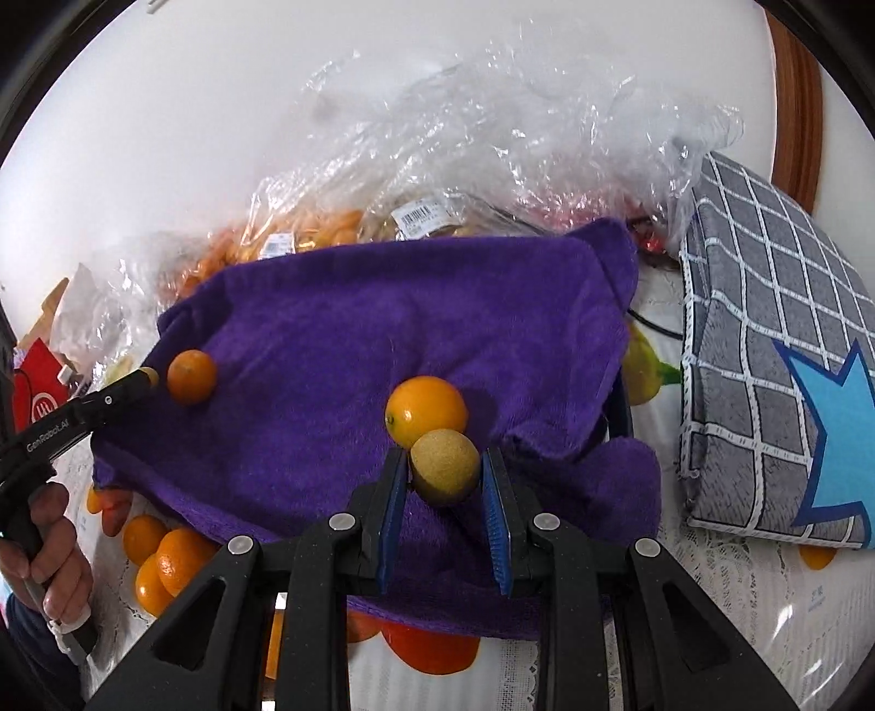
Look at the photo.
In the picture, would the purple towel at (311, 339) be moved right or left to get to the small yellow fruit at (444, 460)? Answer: Right
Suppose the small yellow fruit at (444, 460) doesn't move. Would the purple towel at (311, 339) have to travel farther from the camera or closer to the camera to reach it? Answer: Closer
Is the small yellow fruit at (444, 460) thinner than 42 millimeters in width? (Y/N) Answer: Y
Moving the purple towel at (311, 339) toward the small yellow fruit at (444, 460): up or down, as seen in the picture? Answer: Down
